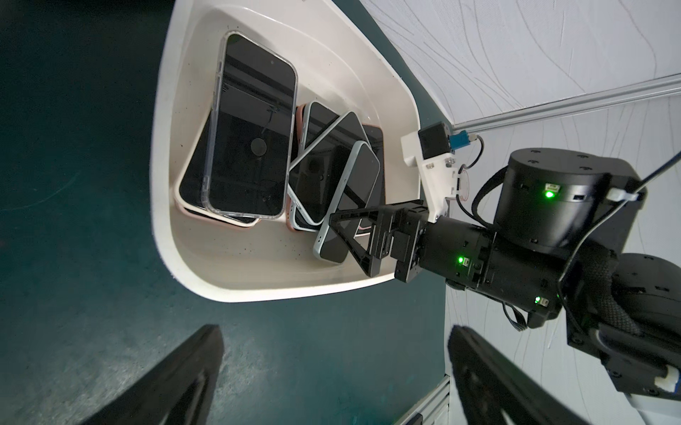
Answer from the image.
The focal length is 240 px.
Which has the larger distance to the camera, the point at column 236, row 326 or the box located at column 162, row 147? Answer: The point at column 236, row 326
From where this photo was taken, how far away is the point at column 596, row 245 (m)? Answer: 0.144 meters
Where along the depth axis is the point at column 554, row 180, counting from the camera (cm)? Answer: 14.8 centimeters
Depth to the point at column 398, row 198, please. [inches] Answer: 16.0 inches
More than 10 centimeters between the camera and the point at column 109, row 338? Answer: Yes
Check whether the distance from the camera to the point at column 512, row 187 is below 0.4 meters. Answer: Yes
